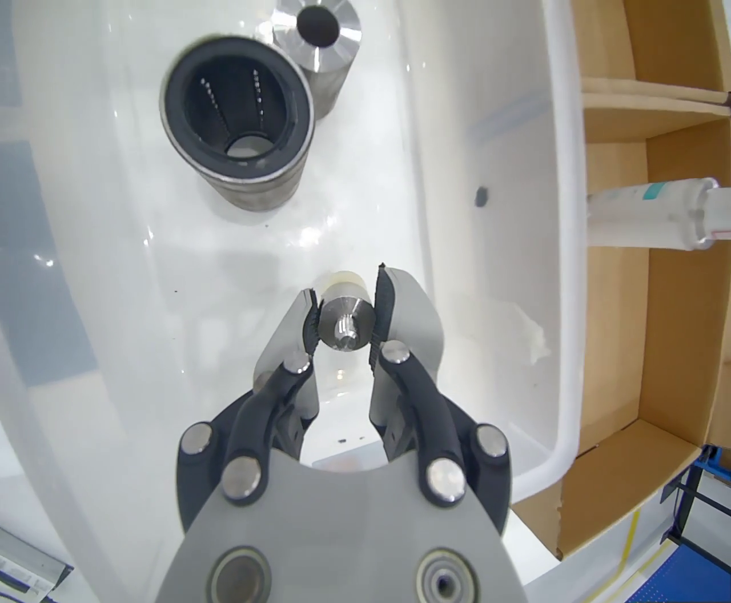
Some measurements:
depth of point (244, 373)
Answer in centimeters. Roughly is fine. 17 centimeters.
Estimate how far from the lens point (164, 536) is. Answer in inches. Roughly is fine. 7 inches.
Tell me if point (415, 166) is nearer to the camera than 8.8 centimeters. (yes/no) No.
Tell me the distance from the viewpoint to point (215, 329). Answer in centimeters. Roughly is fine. 17 centimeters.
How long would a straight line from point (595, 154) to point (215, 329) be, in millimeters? 324 millimeters.
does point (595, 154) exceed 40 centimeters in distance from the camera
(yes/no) No.
